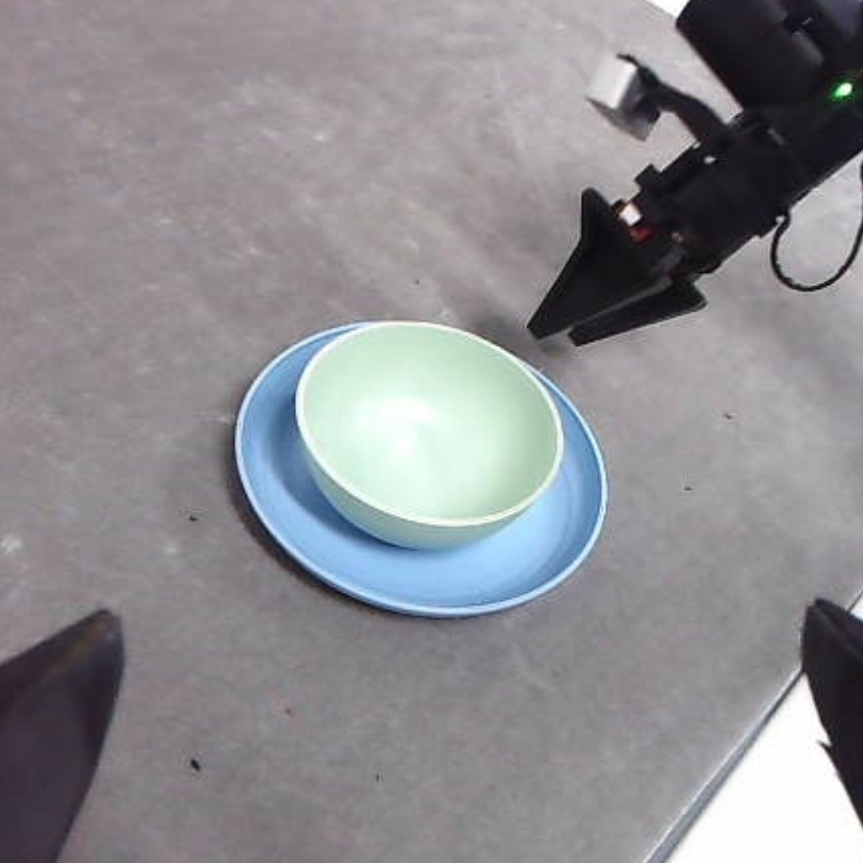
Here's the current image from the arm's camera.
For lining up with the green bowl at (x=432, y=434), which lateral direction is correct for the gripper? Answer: Left.
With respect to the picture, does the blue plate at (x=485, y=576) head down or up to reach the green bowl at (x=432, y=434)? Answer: Up.
